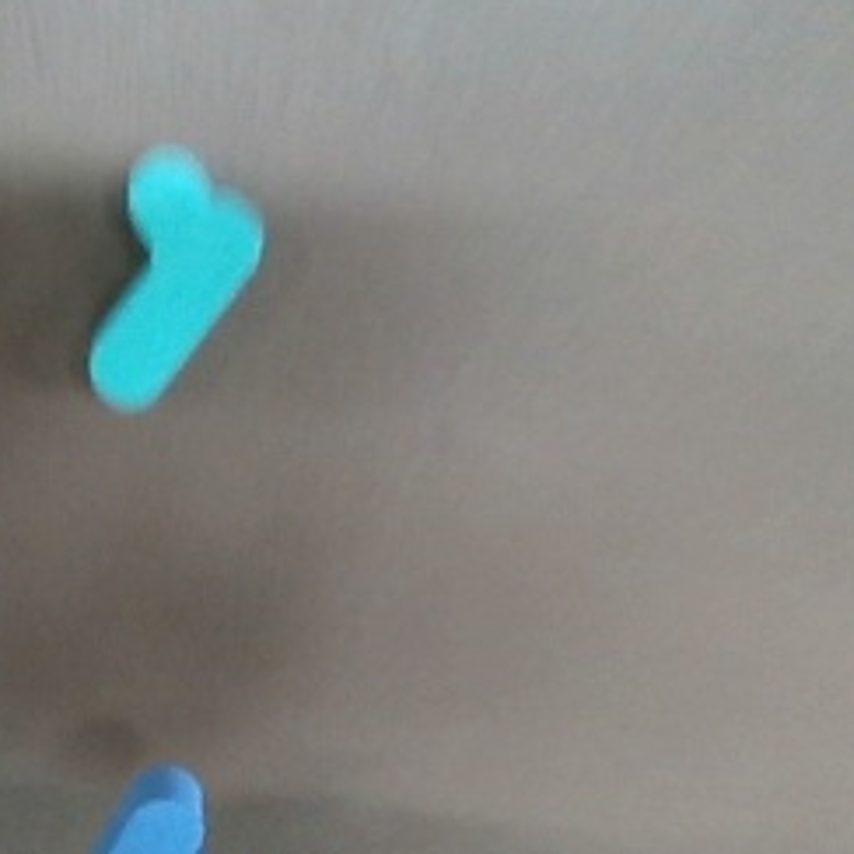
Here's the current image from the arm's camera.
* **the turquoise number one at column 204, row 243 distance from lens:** 14.7 cm.
